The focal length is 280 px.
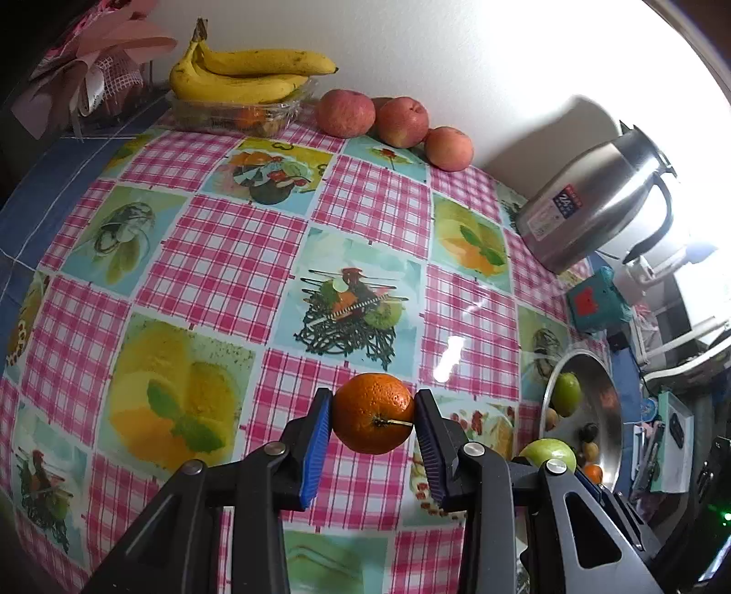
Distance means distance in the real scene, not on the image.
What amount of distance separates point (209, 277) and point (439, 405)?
219 millimetres

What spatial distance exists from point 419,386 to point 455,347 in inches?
2.15

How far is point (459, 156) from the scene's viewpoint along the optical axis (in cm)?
32.9

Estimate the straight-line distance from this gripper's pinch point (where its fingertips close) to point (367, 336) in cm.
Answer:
10.0

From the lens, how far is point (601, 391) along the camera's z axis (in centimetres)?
29.6

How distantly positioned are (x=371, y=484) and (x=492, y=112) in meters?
0.496

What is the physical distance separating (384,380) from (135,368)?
0.612 feet

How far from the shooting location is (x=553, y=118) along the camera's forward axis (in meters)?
0.283

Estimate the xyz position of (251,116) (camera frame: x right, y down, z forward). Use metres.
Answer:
(-0.143, -0.245, 0.246)

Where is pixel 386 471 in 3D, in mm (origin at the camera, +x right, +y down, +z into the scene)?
(12, 114, 192)

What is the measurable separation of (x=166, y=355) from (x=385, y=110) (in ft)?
1.257

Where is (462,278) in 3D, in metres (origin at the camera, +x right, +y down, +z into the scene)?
(0.099, -0.047, 0.288)

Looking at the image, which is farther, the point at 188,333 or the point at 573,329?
the point at 573,329

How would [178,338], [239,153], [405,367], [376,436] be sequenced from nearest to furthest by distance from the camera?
[376,436] → [178,338] → [405,367] → [239,153]

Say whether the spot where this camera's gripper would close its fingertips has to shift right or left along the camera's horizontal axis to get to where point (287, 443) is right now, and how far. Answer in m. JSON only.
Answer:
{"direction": "left", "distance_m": 0.026}

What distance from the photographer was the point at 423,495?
19.2 centimetres

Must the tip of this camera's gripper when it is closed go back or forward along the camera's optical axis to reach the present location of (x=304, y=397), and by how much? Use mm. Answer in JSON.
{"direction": "forward", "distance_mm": 64}

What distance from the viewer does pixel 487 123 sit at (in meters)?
0.330

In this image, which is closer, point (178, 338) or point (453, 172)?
point (178, 338)

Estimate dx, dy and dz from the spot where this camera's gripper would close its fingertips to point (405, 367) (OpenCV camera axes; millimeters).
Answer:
(29, 3, 99)

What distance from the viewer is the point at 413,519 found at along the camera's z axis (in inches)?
7.17

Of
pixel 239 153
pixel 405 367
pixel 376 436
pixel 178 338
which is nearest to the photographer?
pixel 376 436

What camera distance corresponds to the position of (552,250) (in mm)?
341

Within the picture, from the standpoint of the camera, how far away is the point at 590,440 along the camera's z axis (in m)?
0.259

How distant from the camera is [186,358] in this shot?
17.3 centimetres

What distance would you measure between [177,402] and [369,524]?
0.547 feet

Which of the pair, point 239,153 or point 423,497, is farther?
point 239,153
